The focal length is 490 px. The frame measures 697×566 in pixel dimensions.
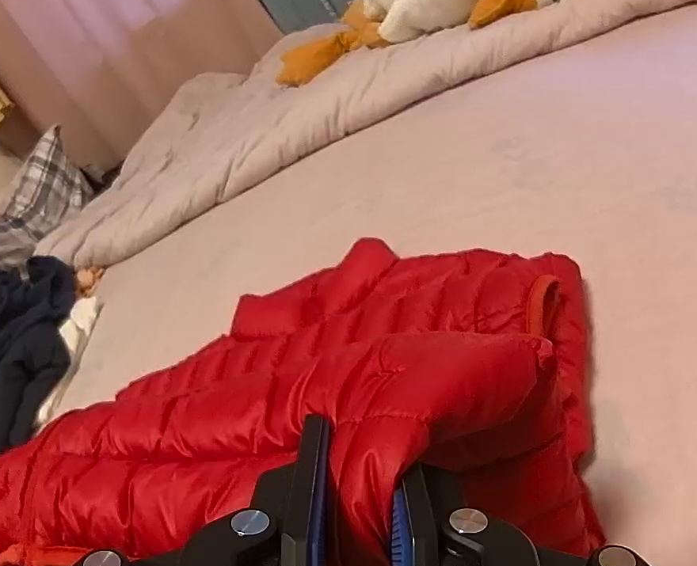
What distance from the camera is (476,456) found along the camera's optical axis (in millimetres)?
121

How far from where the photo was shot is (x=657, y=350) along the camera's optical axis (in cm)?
27.2

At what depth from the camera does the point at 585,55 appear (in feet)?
2.003

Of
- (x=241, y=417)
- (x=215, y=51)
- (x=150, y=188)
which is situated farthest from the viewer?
(x=215, y=51)

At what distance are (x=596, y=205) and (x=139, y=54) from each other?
1.581 metres

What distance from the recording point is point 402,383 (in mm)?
118

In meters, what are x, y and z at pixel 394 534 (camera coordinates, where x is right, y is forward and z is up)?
(0.009, 0.085, -0.048)

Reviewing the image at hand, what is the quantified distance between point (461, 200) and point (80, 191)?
1.355 meters

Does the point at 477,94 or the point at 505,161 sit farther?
the point at 477,94

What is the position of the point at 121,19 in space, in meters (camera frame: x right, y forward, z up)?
(-0.770, 1.358, 0.903)

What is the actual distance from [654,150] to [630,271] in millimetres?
166

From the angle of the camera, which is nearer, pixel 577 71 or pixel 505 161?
pixel 505 161

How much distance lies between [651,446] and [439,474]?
0.213m

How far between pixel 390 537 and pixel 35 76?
1.980 meters

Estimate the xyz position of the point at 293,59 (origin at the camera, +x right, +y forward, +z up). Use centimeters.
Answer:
(-13.0, 106.4, 52.7)

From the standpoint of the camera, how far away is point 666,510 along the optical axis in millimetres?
202

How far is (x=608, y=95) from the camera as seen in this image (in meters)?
0.508

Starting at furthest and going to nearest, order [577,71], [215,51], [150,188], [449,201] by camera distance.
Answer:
[215,51]
[150,188]
[577,71]
[449,201]

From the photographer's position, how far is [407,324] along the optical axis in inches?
13.48

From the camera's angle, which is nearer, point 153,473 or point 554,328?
point 153,473

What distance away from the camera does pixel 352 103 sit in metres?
0.795

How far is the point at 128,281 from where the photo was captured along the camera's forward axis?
0.922 m

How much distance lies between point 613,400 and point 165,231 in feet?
2.978
